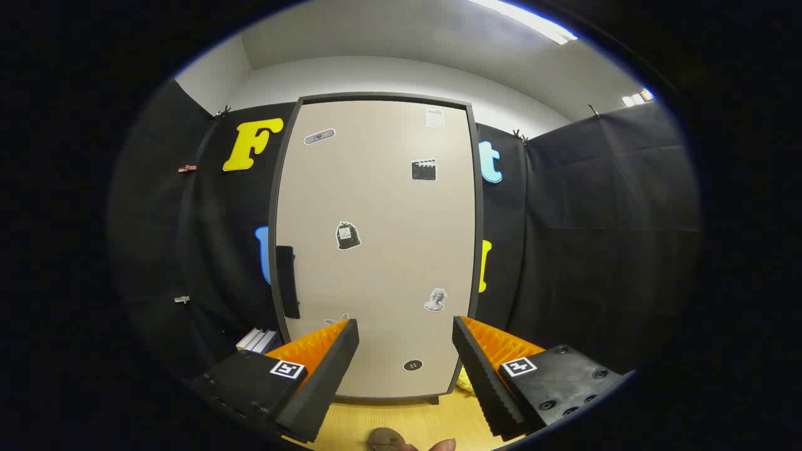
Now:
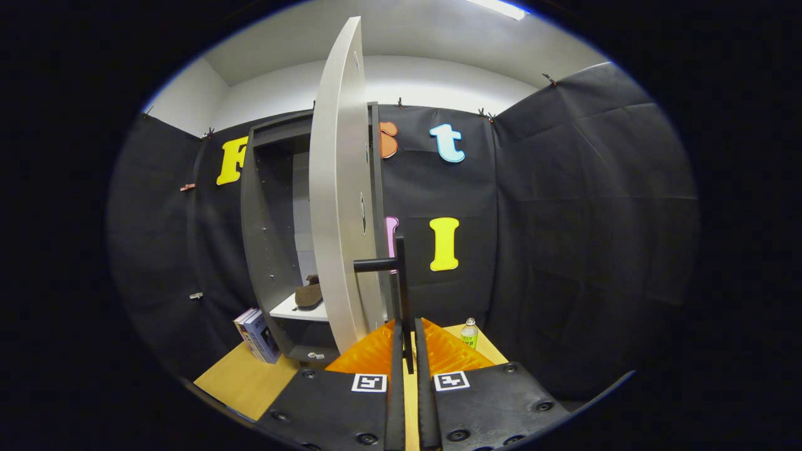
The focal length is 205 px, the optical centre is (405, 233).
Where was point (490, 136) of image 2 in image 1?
[523, 160]
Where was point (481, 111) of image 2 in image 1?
[516, 133]
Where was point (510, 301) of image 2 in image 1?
[528, 325]
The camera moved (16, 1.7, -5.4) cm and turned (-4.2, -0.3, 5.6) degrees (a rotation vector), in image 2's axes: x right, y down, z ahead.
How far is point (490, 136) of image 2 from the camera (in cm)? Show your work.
Same point in image 1: (523, 160)
Lens distortion: too large to triangulate
Depth ≈ 104.9 cm
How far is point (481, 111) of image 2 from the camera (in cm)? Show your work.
Same point in image 1: (516, 133)
Lens distortion: too large to triangulate
Depth ≈ 105.2 cm
